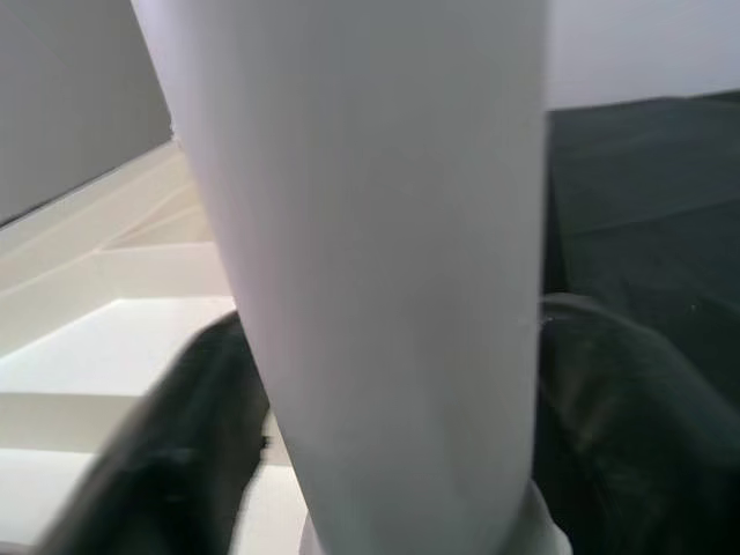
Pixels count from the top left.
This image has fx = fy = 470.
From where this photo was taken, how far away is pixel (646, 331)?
2.7in.

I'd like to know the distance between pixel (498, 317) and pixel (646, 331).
1.2in.

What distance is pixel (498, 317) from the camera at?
2.2in.

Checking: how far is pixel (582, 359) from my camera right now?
2.6in.

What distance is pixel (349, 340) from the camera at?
2.1in.

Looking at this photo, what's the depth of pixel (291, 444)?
2.6in.

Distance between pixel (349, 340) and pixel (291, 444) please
0.9in.

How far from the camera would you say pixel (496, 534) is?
2.7in.

